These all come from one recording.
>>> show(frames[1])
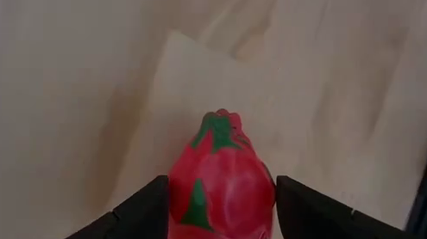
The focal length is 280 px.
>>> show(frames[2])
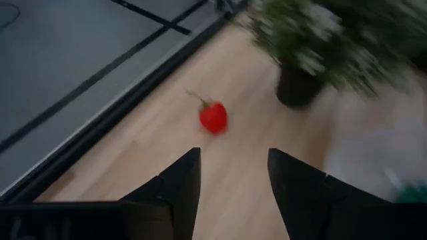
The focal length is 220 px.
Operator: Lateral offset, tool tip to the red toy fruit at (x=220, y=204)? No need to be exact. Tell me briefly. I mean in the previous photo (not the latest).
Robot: Estimate: 2 mm left.
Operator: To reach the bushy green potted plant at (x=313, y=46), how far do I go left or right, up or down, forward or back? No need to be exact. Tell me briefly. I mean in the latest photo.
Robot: Looks like 89 mm right, 53 mm up and 132 mm forward.
